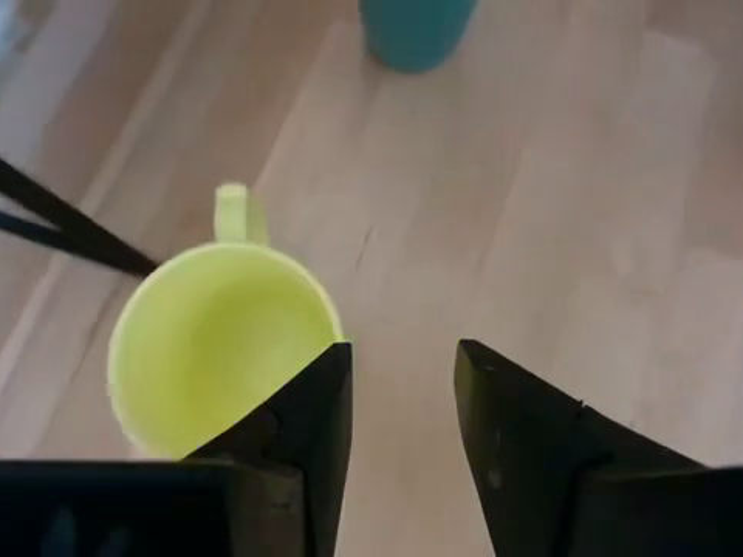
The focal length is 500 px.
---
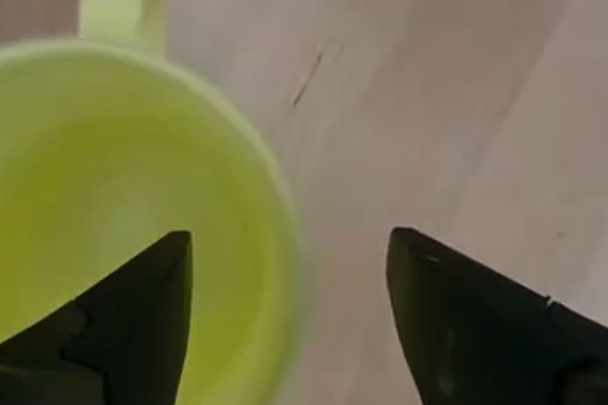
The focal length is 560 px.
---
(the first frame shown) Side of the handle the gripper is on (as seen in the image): right
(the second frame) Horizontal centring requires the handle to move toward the right.
